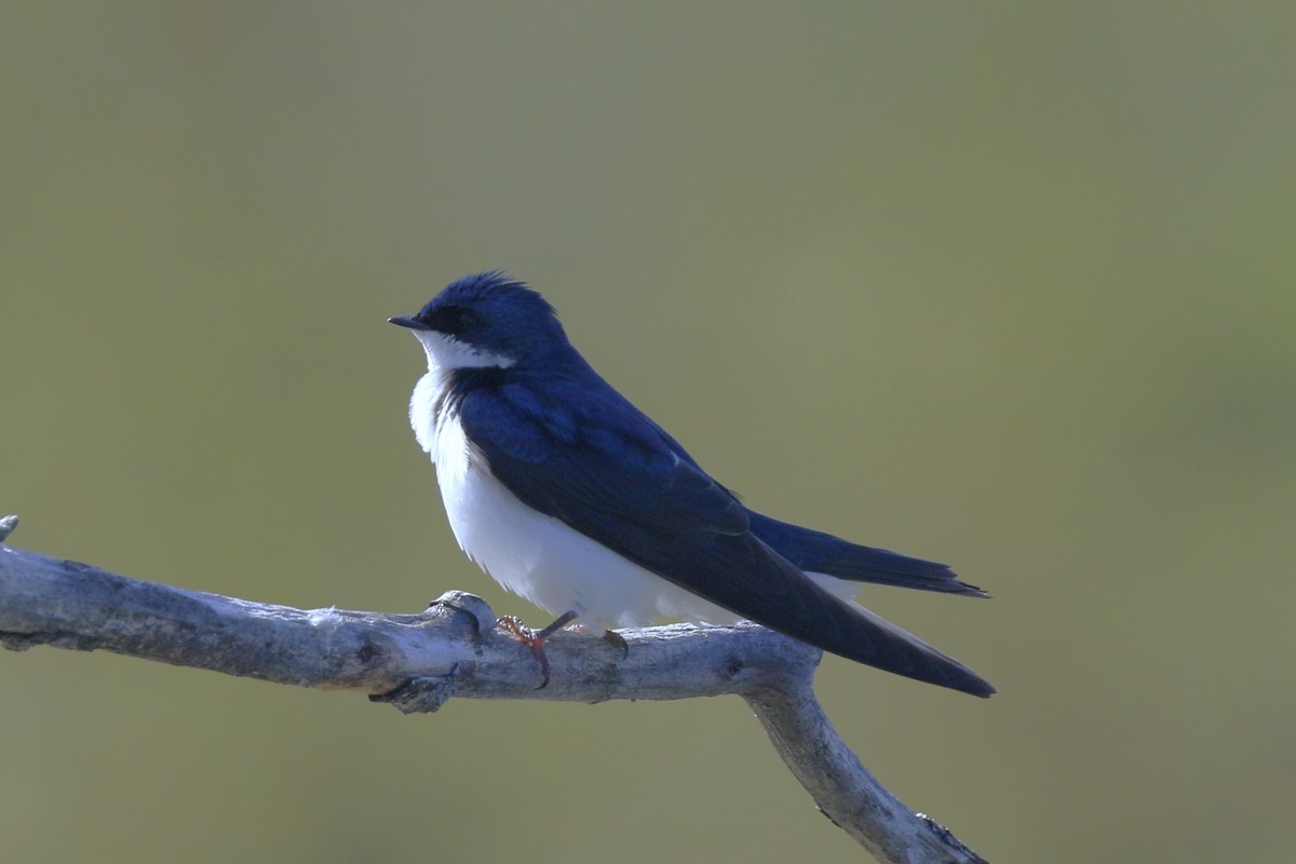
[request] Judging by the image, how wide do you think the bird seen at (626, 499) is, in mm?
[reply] 53
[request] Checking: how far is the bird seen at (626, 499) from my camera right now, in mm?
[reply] 374
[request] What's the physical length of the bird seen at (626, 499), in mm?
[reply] 133
